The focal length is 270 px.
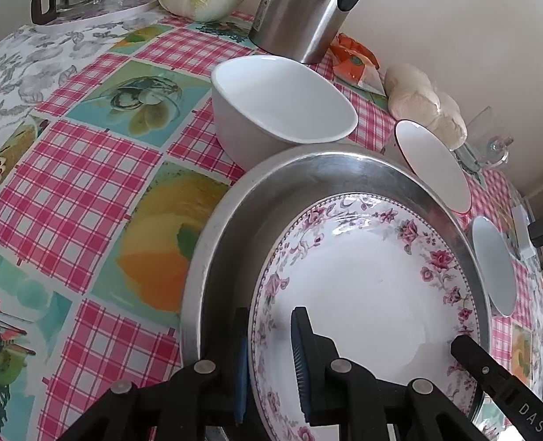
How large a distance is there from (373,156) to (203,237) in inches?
4.95

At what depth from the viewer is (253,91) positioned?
0.232 m

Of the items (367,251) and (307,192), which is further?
(367,251)

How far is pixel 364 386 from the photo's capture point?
0.206 feet

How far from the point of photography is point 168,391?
0.196 feet

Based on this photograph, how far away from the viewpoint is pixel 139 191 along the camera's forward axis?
0.590 ft

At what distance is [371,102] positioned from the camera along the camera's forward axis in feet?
1.188

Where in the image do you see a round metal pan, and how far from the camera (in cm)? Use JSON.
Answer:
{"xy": [312, 173], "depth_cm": 15.4}

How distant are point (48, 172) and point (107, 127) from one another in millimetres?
65

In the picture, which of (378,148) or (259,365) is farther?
(378,148)

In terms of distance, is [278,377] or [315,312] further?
[315,312]

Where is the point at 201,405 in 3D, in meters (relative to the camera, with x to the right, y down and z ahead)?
(-0.019, 0.051, 0.060)

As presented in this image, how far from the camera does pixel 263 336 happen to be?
0.113m

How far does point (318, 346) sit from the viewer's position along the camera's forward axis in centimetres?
8.8

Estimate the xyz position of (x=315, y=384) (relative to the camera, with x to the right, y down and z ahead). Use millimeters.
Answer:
(13, 48, 69)

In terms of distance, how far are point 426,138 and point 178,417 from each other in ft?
1.051

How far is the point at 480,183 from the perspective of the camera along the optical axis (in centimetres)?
40.6

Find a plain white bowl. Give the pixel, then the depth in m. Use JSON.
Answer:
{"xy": [281, 106], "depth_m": 0.250}
